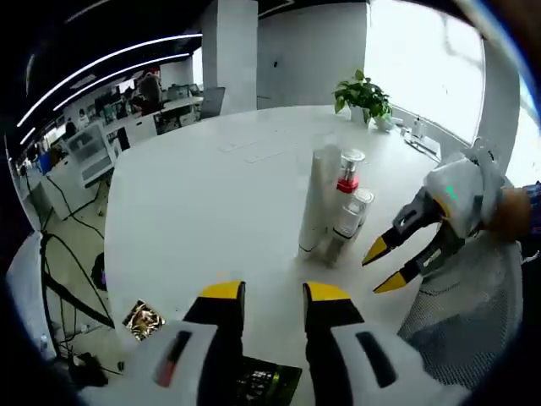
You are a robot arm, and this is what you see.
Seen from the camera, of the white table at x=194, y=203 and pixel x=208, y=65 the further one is pixel x=208, y=65.
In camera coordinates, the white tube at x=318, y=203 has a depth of 7.6 inches.
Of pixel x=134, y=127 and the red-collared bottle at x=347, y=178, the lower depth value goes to the red-collared bottle at x=347, y=178.
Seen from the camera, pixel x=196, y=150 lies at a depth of 23.6 inches.
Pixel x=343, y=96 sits 36.5 inches from the camera.
